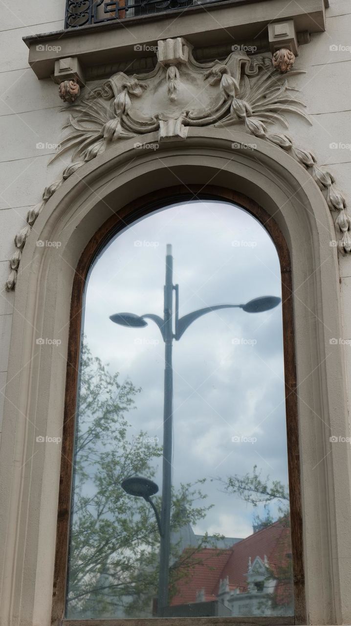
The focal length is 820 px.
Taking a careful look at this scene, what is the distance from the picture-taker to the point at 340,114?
6449 mm

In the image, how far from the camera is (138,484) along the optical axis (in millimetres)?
6047

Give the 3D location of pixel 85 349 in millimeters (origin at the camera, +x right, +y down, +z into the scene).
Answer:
(-723, 292, 6566)

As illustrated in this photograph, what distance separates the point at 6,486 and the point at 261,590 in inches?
75.7

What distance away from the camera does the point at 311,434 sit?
557 centimetres

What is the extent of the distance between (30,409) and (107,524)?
1023 mm

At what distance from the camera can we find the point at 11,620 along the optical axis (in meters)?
5.54

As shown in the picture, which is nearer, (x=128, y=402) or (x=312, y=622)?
(x=312, y=622)

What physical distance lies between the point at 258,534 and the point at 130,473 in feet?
3.45

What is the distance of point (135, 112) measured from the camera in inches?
271

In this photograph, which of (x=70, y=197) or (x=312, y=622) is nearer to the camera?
(x=312, y=622)

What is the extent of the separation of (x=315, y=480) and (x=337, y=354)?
86 centimetres

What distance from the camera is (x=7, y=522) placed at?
18.8ft

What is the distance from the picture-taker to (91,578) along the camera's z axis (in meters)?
5.83

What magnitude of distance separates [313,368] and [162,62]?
9.67 feet

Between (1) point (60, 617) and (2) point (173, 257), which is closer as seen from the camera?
(1) point (60, 617)

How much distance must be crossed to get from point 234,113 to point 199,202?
0.80m

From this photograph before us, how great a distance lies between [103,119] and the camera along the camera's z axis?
22.8 ft

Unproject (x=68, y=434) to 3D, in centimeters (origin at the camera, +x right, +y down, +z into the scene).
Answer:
(-82, 93, 625)

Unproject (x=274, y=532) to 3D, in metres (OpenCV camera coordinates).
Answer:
(0.69, 1.52, 5.68)

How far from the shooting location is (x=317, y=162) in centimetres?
630
